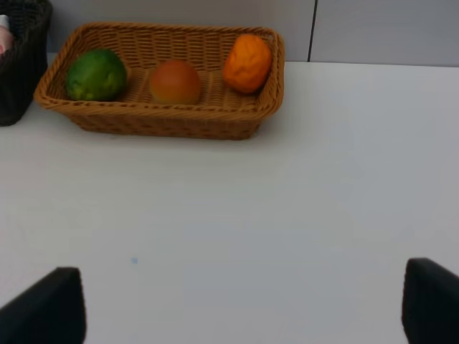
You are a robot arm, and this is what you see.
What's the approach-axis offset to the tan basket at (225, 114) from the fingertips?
15.1 in
